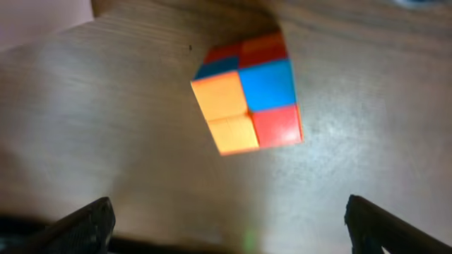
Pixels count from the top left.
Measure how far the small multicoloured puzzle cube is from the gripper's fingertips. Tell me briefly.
59 millimeters in a straight line.
